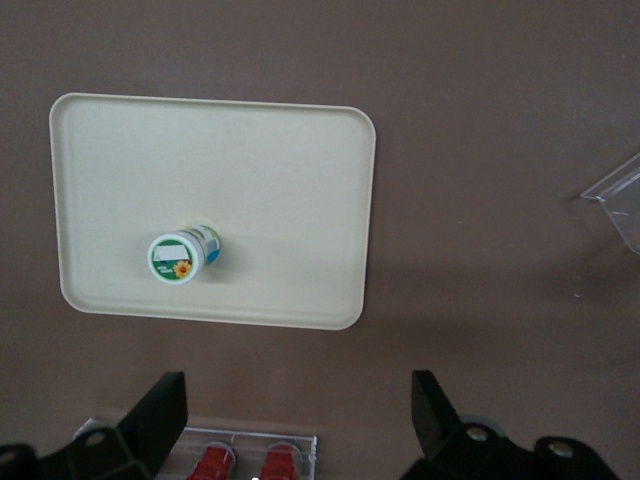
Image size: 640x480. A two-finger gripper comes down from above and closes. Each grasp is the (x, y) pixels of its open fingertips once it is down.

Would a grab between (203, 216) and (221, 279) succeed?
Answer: No

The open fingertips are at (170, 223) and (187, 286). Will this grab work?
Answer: Yes

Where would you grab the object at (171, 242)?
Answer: [[163, 225], [199, 284]]

